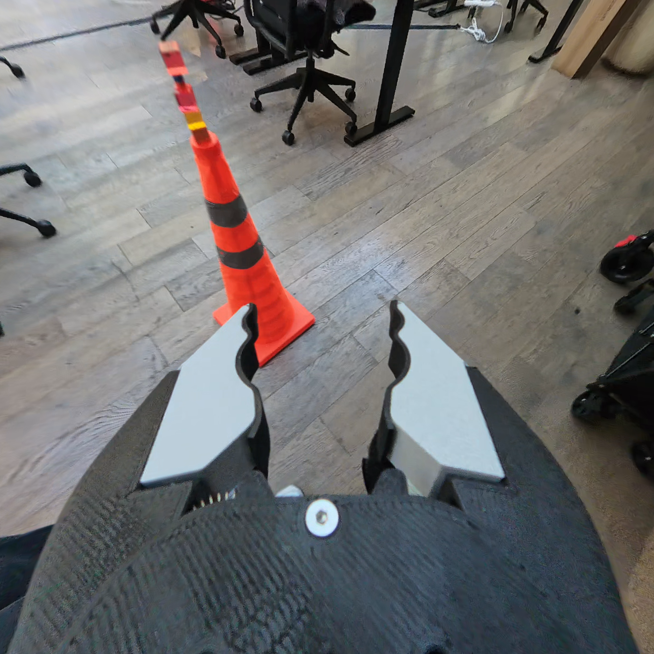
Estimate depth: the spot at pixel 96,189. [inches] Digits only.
54.6
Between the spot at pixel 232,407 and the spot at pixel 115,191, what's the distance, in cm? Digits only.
181.4
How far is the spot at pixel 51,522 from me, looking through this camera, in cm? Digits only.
80.2
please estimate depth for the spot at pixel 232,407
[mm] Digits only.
77
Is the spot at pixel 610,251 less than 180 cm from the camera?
yes
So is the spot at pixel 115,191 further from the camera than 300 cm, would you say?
no
